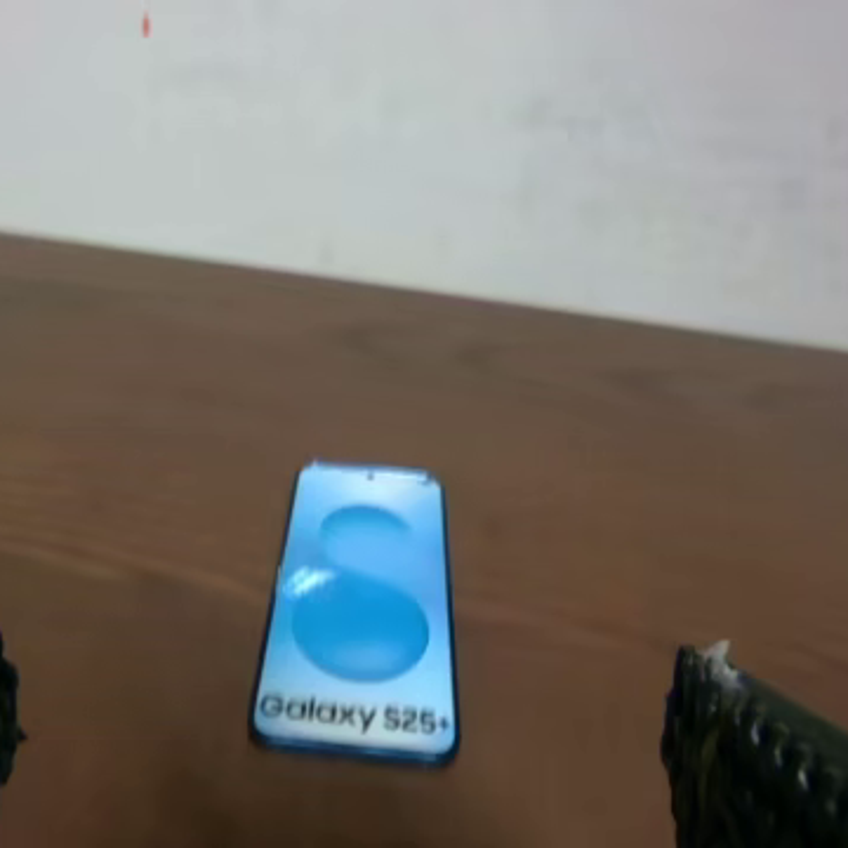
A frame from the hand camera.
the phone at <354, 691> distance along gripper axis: 13.8 centimetres
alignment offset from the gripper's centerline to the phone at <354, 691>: 0.3 centimetres right, then 13.9 centimetres down
